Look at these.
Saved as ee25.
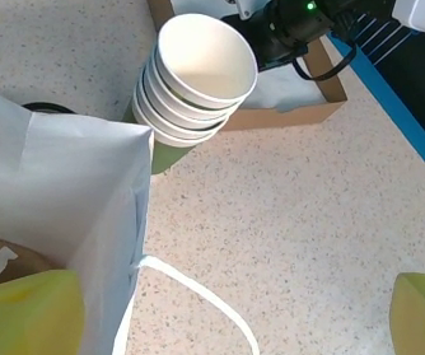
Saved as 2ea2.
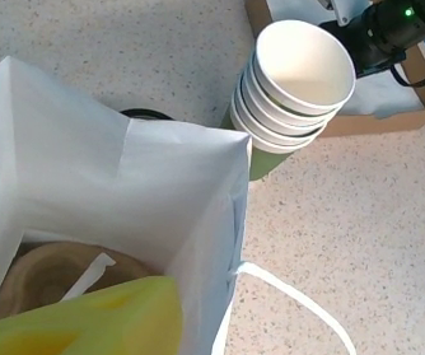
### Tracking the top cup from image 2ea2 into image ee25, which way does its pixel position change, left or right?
Left

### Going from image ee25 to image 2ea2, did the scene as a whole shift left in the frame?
No

